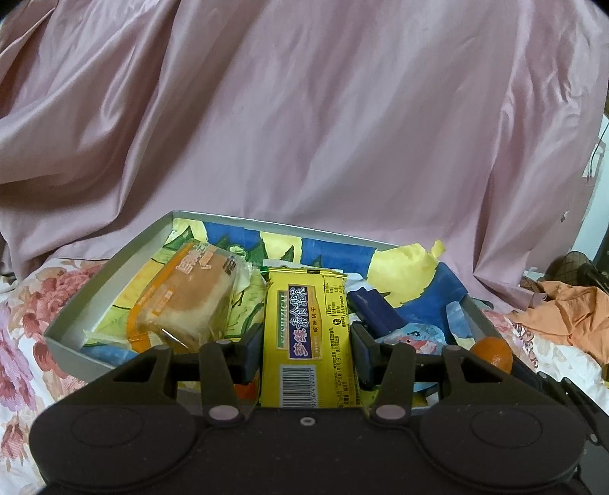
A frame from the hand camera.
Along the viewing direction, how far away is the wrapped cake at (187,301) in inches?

About 6.5 inches.

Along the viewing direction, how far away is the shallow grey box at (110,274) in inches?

About 8.3 inches.

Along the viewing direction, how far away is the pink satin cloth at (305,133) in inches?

About 14.2 inches.

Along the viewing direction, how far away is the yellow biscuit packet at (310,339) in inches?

About 5.3 inches.

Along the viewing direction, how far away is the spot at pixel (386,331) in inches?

About 9.1 inches.

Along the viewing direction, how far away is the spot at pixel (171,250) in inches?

About 12.2 inches.

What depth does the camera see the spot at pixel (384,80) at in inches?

Roughly 11.9 inches from the viewpoint.

